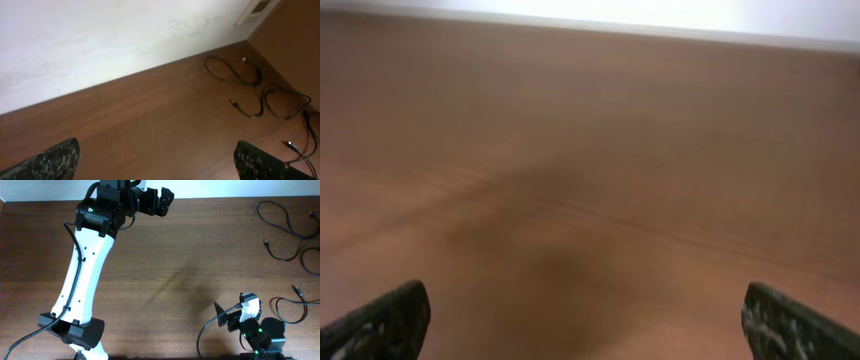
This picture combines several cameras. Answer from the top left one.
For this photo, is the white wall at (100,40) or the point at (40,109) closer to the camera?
the white wall at (100,40)
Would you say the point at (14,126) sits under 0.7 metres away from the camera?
yep
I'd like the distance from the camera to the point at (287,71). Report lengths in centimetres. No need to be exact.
76 centimetres
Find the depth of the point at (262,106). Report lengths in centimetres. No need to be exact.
65 centimetres
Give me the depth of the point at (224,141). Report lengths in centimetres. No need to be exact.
53 centimetres
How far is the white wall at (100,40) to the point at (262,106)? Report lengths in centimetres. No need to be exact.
65 centimetres
